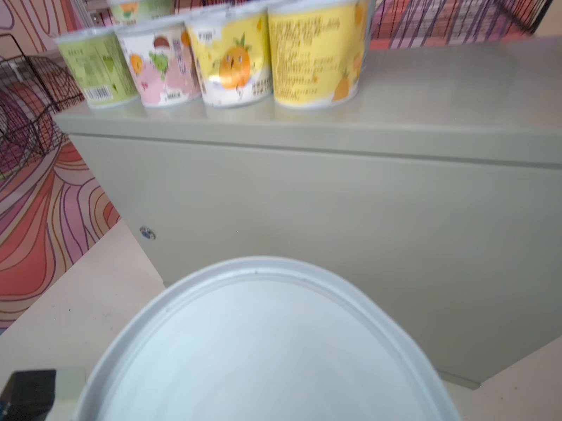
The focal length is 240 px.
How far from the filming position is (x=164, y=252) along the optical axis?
1.251 ft

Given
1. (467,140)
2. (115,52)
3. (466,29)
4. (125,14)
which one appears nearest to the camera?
(467,140)

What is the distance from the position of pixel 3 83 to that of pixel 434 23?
30.75 inches

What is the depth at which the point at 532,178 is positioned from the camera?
162mm

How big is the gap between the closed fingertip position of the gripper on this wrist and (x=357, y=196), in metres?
0.146

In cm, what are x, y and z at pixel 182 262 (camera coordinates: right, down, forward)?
(-16.9, 8.2, 38.5)

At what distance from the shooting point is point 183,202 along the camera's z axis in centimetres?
27.8

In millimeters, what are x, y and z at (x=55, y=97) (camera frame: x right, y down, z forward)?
(-510, -240, 480)

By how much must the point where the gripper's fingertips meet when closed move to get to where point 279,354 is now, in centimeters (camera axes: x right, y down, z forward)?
(1.0, 3.7, 5.9)

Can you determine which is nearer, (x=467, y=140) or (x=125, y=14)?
(x=467, y=140)

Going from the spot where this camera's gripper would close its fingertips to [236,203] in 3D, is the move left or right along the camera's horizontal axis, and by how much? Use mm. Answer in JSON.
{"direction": "left", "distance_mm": 38}

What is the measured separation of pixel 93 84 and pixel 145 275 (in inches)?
15.60

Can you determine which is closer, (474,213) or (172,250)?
(474,213)

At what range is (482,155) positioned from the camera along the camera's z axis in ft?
0.528

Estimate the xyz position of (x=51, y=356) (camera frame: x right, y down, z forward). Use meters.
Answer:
(-0.423, 0.252, 0.390)

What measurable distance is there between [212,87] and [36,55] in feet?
1.832

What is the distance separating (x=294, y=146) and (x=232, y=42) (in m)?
0.095

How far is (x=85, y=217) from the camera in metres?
0.607

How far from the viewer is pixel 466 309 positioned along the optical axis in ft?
0.843

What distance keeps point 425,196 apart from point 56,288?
0.717 m

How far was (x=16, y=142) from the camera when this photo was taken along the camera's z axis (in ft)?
1.414

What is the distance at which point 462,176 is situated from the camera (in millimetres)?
172

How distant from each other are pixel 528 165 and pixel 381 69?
14.9 centimetres

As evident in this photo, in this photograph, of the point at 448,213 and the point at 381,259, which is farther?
the point at 381,259

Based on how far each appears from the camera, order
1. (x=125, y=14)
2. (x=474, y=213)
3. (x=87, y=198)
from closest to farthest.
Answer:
(x=474, y=213) < (x=125, y=14) < (x=87, y=198)

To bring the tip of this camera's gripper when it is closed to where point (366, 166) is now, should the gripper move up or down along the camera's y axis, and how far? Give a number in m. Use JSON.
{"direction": "up", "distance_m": 0.081}

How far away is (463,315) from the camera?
265mm
